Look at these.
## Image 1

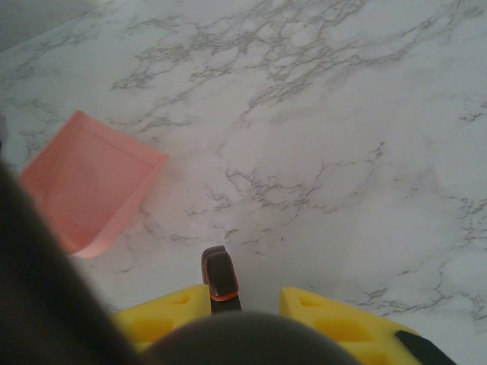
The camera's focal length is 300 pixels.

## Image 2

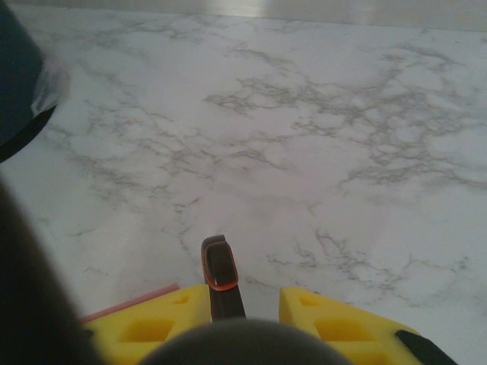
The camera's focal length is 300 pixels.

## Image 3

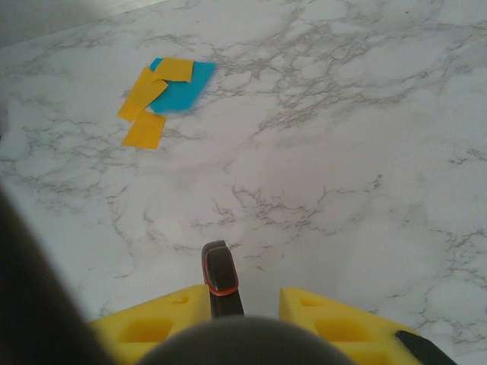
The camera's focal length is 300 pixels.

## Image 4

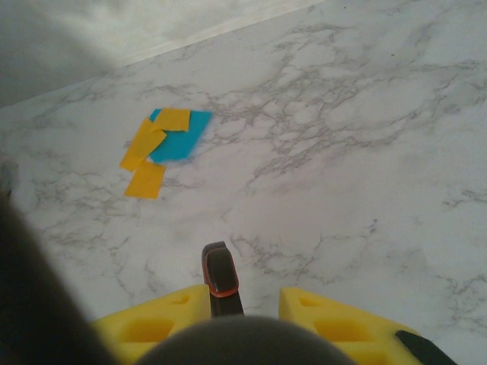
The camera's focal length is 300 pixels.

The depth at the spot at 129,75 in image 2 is 0.401 meters.
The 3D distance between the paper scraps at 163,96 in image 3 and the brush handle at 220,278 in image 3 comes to 0.294 meters.
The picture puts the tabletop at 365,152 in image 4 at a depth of 0.322 meters.
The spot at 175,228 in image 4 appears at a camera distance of 0.343 meters.
